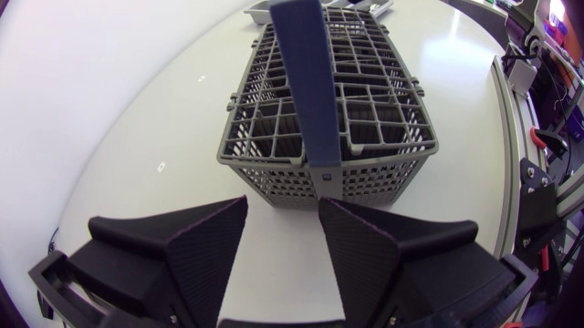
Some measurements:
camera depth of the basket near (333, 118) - 9.1 centimeters
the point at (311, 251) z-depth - 19.7 centimeters
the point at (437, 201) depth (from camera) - 18.3 centimeters
